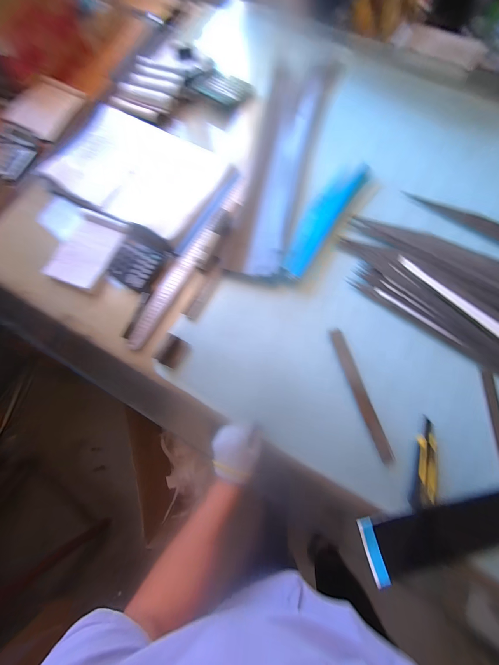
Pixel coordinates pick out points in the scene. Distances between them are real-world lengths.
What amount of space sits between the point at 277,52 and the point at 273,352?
109.9 centimetres

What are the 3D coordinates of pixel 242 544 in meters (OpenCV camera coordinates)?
(-0.013, 0.403, 0.471)

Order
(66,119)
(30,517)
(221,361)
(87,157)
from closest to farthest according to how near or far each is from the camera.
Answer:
1. (221,361)
2. (87,157)
3. (66,119)
4. (30,517)

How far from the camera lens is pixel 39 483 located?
127.5 cm

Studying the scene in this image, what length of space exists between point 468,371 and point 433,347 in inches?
3.07

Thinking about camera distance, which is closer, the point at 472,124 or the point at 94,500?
the point at 472,124

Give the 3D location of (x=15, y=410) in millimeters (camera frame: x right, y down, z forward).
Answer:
(-1281, 427, 1379)

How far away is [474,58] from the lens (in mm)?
1523

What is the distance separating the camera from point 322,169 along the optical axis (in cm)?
73.3

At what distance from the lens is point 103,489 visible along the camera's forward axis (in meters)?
1.278

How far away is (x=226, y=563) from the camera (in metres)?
0.446

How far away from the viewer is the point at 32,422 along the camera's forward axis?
4.369 feet

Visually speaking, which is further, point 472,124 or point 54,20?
point 54,20

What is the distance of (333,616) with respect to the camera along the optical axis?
39.2 centimetres

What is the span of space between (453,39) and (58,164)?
7.384 feet

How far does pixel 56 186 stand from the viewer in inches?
28.77

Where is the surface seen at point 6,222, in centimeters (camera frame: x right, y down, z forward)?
(-69.6, -31.5, 73.8)

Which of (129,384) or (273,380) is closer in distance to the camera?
(273,380)

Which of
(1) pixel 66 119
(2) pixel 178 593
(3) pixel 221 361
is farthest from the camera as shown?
(1) pixel 66 119

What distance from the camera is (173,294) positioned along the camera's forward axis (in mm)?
628

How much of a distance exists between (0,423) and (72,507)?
22.81 inches

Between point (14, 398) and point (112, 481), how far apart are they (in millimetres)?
705

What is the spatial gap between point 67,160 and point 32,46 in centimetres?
51.2
